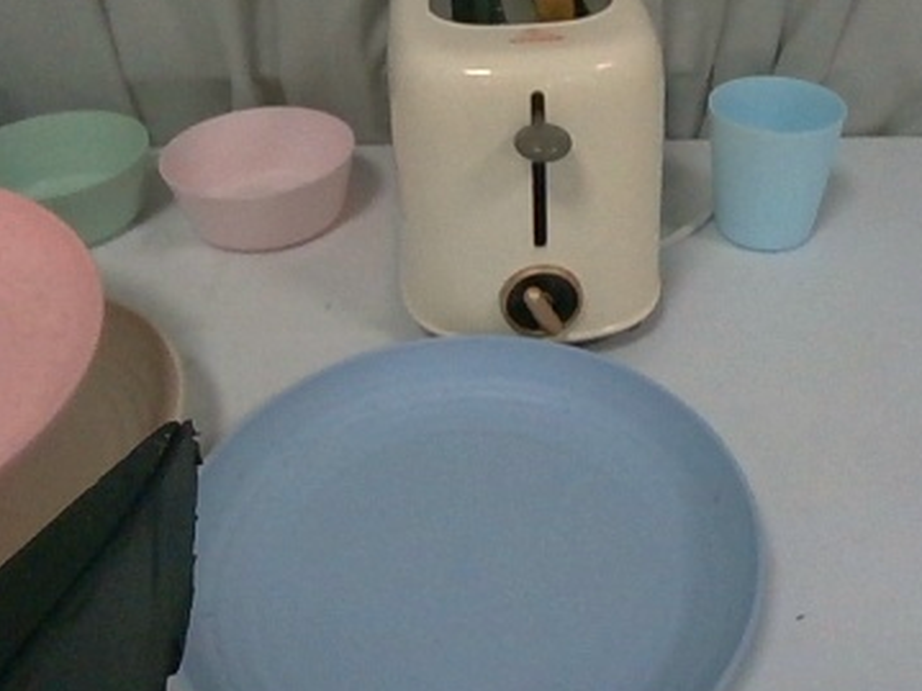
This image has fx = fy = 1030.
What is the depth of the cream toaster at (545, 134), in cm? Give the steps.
Actual size ≈ 12.4 cm
Edge pixels: (394, 134), (661, 134)
Size in the image = 661 - 394 = 267 px
Distance from the camera = focal length * actual size / size in the image = 1030 * 12.4 / 267 = 47.8 cm
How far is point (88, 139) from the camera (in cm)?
68.7
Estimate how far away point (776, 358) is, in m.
0.52
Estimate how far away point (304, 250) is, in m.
0.62
